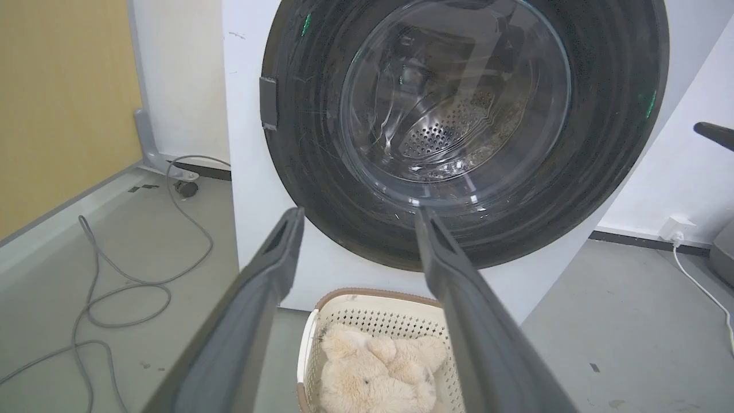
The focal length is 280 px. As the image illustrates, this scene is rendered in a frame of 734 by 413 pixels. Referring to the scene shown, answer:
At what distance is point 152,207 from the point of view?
87.5cm

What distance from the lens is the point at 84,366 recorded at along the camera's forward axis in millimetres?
473

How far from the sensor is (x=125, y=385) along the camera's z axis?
0.462 metres

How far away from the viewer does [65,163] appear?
2.241ft

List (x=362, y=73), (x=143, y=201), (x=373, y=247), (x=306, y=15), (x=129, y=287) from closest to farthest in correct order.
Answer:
(x=306, y=15) → (x=362, y=73) → (x=373, y=247) → (x=129, y=287) → (x=143, y=201)

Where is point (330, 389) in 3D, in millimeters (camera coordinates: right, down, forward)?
(-52, 277, 406)

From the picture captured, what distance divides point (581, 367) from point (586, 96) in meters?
0.643

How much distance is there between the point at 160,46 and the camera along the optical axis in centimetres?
83.7

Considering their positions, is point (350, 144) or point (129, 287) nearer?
point (350, 144)

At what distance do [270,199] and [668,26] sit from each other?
54.5 cm

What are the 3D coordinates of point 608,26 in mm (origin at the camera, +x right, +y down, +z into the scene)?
(270, -194, 294)

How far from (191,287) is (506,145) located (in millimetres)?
731

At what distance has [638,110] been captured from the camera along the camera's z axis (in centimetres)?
32.4

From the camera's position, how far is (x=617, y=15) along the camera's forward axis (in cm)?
28.2

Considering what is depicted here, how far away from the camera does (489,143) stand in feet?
1.479

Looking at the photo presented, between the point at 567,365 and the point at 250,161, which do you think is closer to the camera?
the point at 250,161

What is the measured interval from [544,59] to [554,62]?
0.014m

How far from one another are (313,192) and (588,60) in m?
0.394

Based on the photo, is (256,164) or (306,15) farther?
(256,164)

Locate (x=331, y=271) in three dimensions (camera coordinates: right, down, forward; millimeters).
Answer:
(-66, 138, 542)

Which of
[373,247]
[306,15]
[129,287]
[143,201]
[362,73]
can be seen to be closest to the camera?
[306,15]

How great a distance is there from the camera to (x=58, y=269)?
2.054 ft

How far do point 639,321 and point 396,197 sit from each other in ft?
2.921
